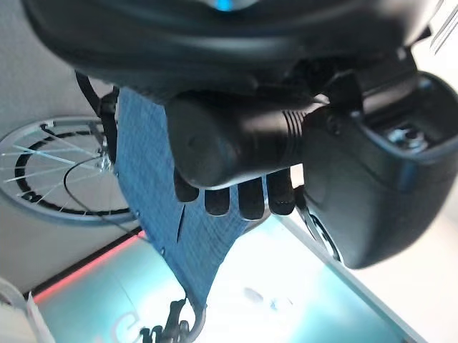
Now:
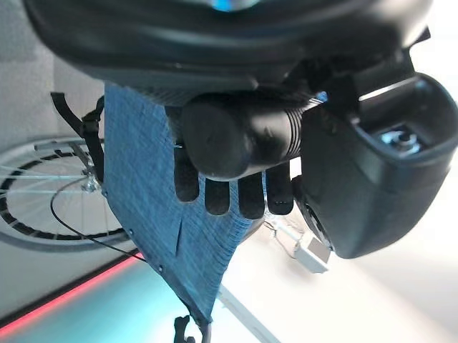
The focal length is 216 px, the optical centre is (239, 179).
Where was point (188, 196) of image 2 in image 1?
on the gripper
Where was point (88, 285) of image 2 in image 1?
hidden
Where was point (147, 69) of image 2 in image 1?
on the gripper
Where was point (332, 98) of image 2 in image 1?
on the gripper
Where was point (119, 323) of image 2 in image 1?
hidden
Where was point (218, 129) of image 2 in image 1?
on the gripper
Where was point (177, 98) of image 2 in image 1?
on the gripper
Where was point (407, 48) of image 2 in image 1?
on the gripper
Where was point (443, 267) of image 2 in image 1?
out of view
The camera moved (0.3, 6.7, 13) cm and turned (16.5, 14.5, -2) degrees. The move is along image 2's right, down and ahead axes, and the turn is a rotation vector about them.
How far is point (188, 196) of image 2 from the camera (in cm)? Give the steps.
In image 1: it moves with the camera, so can't triangulate
Depth ≈ 14.4 cm
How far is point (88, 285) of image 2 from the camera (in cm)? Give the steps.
In image 1: hidden, so can't triangulate
Depth ≈ 132.9 cm
